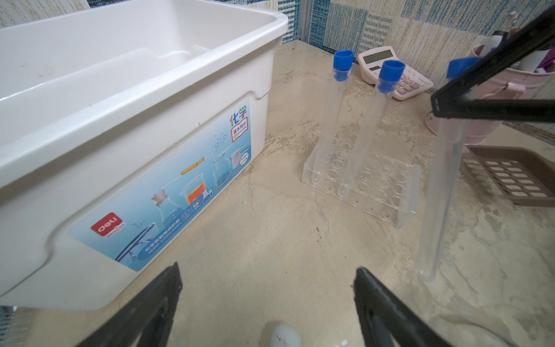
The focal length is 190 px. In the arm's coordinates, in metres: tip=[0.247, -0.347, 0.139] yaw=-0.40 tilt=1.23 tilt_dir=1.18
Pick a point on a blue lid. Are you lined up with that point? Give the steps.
Blue lid: at (461, 64)
Where the gripper would land if it went straight down: (267, 322)
Gap right in the picture: about 0.125 m
Gap up in the picture: about 0.099 m
Picture right, in the arm's axes = (cos(yaw), sin(yaw)) = (cos(-0.40), sin(-0.40)) = (0.921, -0.389)
Picture up, in the arm's axes = (-sin(yaw), cos(yaw)) = (0.389, 0.921)
Move = gap right * picture right + gap up * picture up = 0.125 * (0.921, -0.389) + 0.099 * (0.389, 0.921) = (0.154, 0.043) m
Target = tip + move = (0.247, -0.347) + (0.154, 0.043) = (0.401, -0.304) m
Distance to move = sqrt(0.154^2 + 0.043^2) = 0.160 m
Lined up (within 0.02 m)? 0.160 >= 0.02, so no
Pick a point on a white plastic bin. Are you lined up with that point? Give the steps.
White plastic bin: at (126, 81)
Where the gripper would land if it went straight down: (267, 322)
Gap right in the picture: about -0.204 m
Gap up in the picture: about 0.259 m
Picture right, in the arm's axes = (cos(yaw), sin(yaw)) = (cos(-0.40), sin(-0.40)) = (0.921, -0.389)
Picture up, in the arm's axes = (-sin(yaw), cos(yaw)) = (0.389, 0.921)
Move = gap right * picture right + gap up * picture up = -0.204 * (0.921, -0.389) + 0.259 * (0.389, 0.921) = (-0.087, 0.318) m
Target = tip + move = (0.247, -0.347) + (-0.087, 0.318) = (0.160, -0.029) m
Distance to move = sqrt((-0.087)^2 + 0.318^2) = 0.330 m
Lined up (within 0.02 m)? 0.330 >= 0.02, so no
